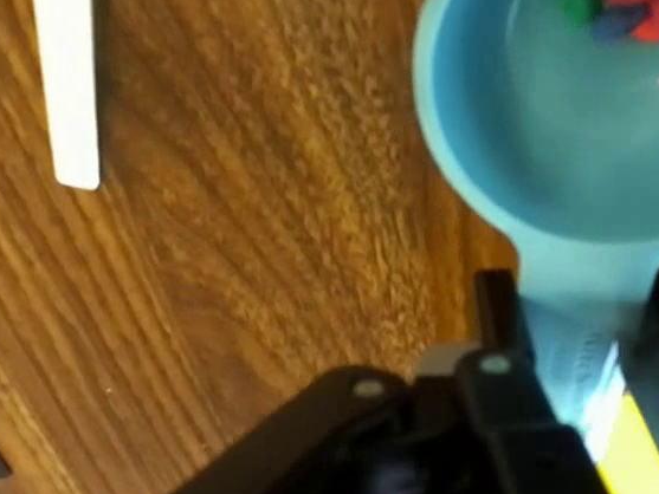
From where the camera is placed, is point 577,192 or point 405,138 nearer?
point 577,192

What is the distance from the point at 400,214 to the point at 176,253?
6.5cm

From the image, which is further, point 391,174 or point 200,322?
point 200,322

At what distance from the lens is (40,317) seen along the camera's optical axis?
0.273 meters

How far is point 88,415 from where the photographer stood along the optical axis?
30.2 centimetres

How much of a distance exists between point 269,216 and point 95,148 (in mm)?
47

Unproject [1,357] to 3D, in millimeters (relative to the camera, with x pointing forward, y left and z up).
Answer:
(287, 103, -35)

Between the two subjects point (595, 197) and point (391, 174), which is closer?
point (595, 197)

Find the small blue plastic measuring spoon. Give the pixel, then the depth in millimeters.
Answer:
(634, 128), 157 millimeters

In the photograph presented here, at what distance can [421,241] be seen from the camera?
23.5cm

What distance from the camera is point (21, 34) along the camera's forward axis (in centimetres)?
21.0

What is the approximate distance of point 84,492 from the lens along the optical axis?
1.089 ft

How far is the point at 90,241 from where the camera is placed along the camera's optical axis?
250 millimetres

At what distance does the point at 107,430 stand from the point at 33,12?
155mm

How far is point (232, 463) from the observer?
0.105 metres

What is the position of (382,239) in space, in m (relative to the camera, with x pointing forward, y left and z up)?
(0.236, -0.015, 0.002)

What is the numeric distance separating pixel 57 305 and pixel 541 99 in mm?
169

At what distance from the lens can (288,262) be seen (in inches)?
9.66
